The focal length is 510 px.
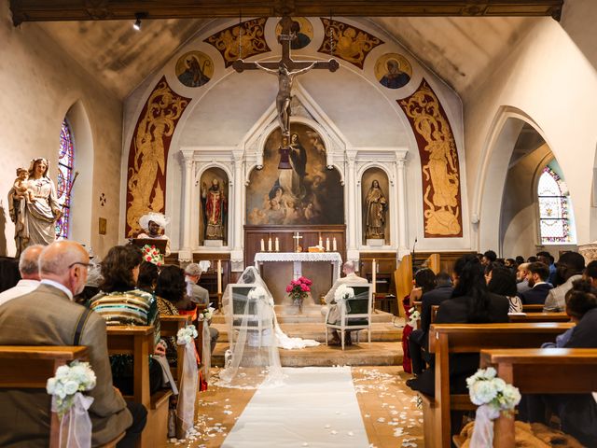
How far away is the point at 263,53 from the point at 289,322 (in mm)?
7164

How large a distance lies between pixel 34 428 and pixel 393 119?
465 inches

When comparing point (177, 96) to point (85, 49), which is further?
point (177, 96)

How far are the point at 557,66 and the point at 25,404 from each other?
831 cm

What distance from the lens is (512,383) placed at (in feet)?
7.01

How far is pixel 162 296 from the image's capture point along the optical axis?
14.1 ft

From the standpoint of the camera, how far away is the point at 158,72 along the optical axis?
41.7 ft

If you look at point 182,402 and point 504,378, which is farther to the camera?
point 182,402

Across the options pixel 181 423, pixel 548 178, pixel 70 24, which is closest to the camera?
pixel 181 423

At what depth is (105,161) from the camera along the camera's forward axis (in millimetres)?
11523

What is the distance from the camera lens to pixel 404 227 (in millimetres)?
12422

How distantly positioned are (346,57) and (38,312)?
12110 millimetres

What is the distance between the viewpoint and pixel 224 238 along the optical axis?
12.6m

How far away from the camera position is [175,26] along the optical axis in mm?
11719

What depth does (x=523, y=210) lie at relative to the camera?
1378cm

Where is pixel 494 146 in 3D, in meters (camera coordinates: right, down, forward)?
(4.19, -1.66, 10.95)

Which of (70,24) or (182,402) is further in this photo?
(70,24)

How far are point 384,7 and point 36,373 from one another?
804 cm

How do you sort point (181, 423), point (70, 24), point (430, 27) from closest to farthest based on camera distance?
1. point (181, 423)
2. point (70, 24)
3. point (430, 27)

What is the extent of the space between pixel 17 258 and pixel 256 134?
6.72m

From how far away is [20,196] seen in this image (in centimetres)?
720

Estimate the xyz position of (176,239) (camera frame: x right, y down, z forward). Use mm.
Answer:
(-2909, 368, 12273)

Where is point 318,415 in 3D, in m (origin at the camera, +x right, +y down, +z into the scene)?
(0.18, 1.71, 4.57)
